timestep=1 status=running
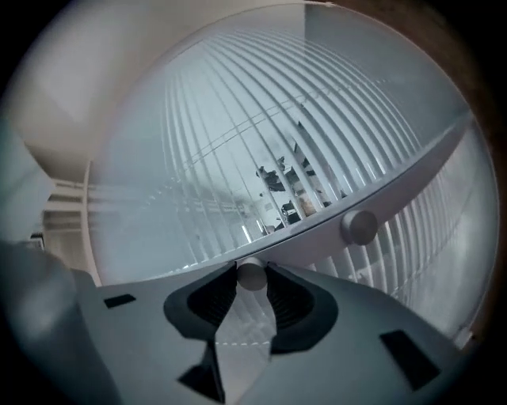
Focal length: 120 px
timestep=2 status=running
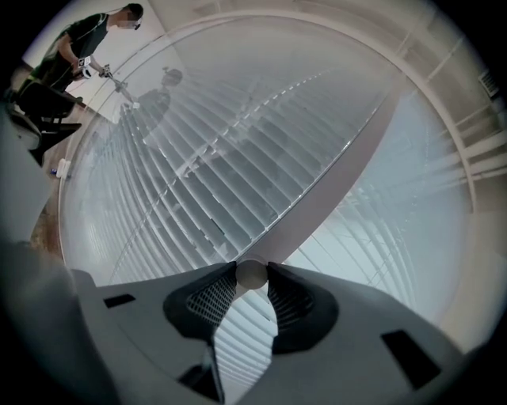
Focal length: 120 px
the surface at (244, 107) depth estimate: 176 millimetres
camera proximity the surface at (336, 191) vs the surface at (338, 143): The surface at (336, 191)
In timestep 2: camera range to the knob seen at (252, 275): 107 millimetres
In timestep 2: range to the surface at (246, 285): 107 millimetres
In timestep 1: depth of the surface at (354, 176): 107 millimetres
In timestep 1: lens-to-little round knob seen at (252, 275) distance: 103 millimetres
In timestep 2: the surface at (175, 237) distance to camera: 153 millimetres
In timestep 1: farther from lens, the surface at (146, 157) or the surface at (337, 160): The surface at (146, 157)
